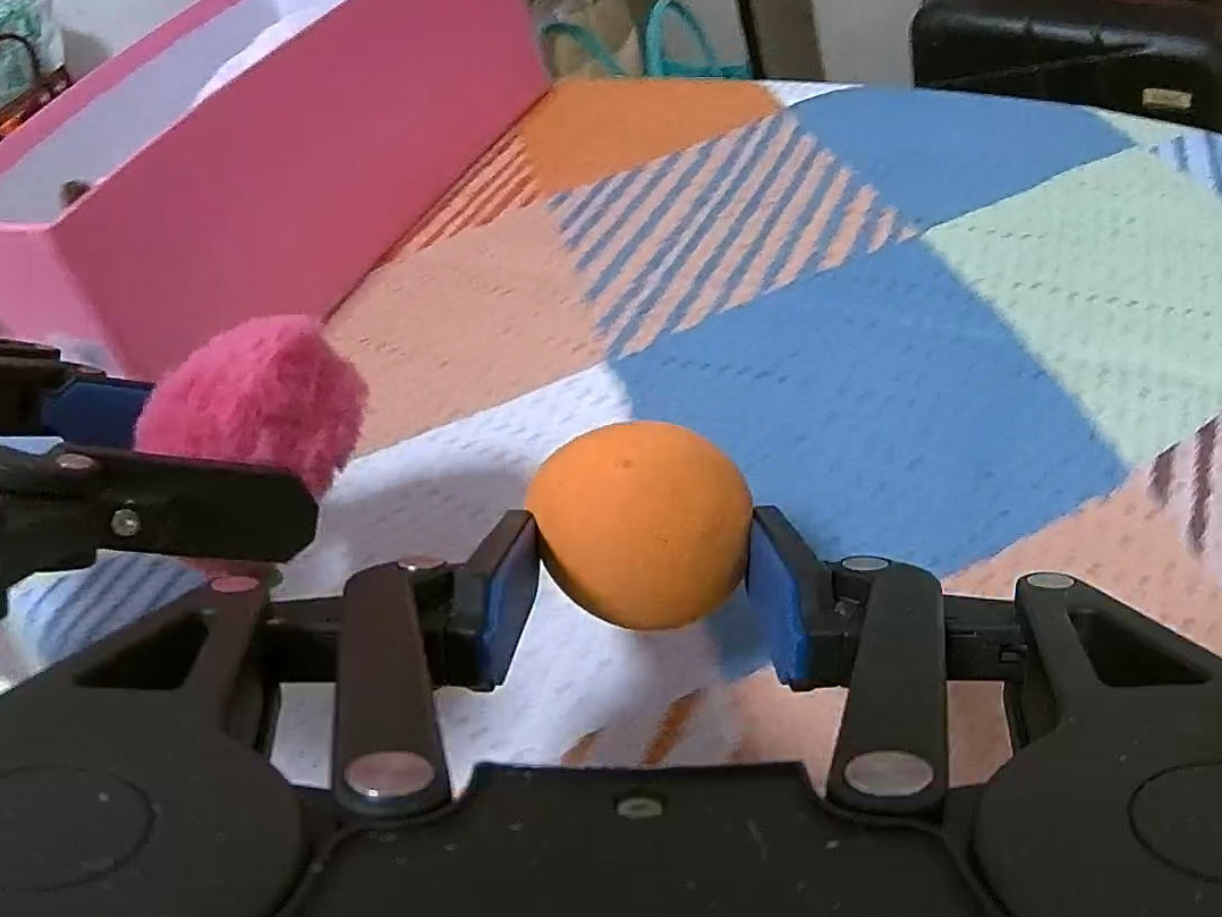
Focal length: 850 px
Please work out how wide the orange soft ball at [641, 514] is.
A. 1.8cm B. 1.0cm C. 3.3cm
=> C
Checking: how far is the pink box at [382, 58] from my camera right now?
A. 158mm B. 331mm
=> B
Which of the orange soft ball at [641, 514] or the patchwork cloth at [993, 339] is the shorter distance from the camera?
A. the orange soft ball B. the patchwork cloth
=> A
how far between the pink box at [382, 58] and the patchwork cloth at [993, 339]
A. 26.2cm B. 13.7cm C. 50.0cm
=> A
